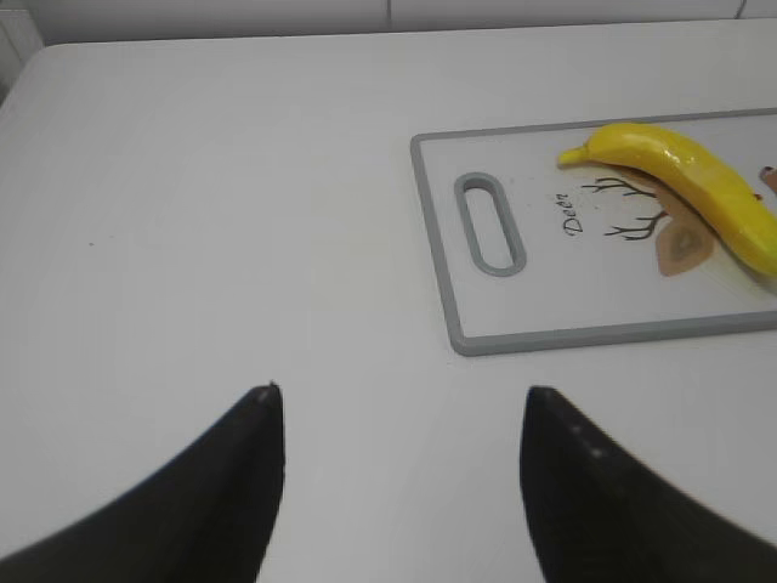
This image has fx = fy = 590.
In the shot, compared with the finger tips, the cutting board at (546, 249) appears higher.
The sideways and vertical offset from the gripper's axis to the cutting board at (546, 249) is 11.2 cm right and 6.6 cm down.
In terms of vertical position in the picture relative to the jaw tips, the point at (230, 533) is further down.
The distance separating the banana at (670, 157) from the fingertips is 42.6 cm.
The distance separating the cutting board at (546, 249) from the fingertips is 34.7 cm.
